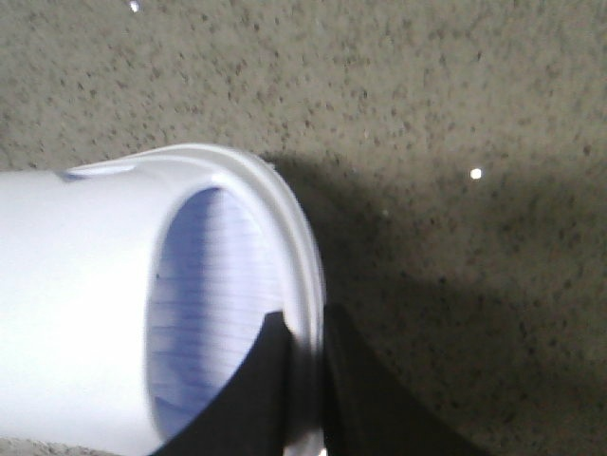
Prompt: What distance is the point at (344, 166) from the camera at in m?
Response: 0.197 meters

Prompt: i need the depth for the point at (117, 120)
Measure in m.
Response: 0.246 meters

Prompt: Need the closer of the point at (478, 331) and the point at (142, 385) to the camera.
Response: the point at (142, 385)

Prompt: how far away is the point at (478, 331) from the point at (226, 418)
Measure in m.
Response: 0.118 meters

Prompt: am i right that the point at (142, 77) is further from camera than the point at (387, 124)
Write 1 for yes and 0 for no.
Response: 1

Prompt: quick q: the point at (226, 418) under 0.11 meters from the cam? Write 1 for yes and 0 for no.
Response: 1

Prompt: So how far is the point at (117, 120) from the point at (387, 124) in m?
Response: 0.144 meters

